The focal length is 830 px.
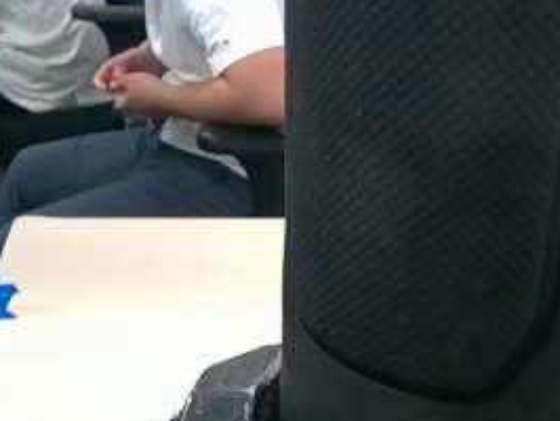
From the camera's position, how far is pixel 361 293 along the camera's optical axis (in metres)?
0.06

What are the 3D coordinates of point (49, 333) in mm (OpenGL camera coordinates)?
(-130, -72, -496)

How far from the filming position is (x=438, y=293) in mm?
59

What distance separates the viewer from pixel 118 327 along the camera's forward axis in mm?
504

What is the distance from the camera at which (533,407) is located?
60mm

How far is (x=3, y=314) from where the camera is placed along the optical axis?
51.3 cm

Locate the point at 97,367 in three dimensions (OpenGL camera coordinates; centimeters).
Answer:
(-9.7, -8.6, -46.6)

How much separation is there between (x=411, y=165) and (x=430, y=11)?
10 millimetres

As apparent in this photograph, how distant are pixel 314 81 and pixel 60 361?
1.422 feet

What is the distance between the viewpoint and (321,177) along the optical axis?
6.3 cm

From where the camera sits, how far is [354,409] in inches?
2.59

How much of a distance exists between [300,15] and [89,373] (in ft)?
1.38

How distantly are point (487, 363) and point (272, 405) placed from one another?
0.086 ft

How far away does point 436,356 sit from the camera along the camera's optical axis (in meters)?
0.06

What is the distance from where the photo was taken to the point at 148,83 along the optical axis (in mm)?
1352

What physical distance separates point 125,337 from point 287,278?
1.440ft

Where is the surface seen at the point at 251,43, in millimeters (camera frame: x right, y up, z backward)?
(-34, 229, -1192)
